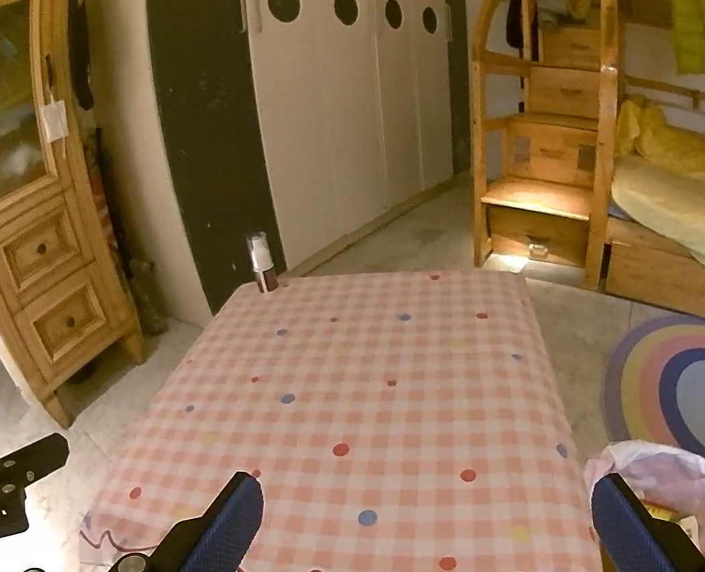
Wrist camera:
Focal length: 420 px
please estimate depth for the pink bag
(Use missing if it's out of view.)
39.3 cm.
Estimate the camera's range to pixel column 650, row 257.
113.0 cm.
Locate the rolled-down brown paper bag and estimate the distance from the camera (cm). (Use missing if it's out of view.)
missing
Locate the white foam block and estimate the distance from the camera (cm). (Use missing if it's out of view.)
missing
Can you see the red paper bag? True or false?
False.
